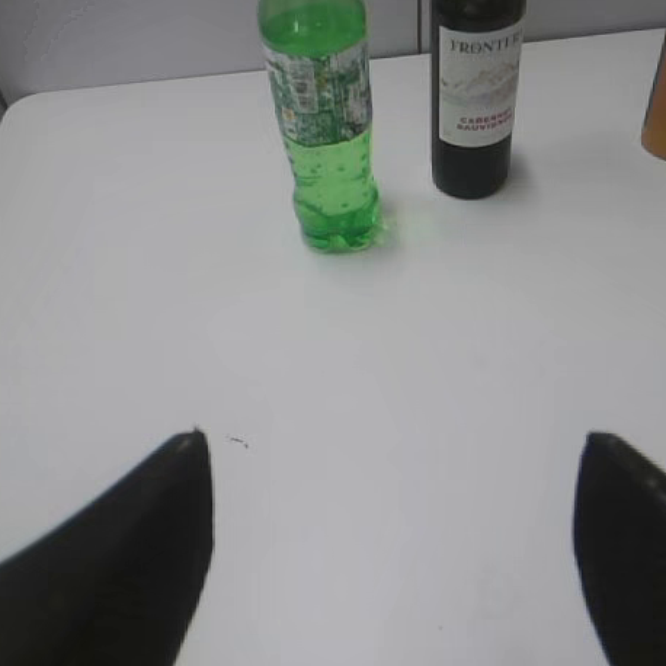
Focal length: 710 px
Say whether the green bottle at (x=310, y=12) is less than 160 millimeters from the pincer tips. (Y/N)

N.

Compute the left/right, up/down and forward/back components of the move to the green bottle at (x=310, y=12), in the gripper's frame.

Move 40 millimeters left, 80 millimeters up and 311 millimeters forward.

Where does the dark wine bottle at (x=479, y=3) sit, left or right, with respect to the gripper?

Right, as far as I can tell.

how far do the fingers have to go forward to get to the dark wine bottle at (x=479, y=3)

357 millimeters more.

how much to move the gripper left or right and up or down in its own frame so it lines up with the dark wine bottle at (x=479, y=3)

Shift 55 millimeters right and 86 millimeters up.

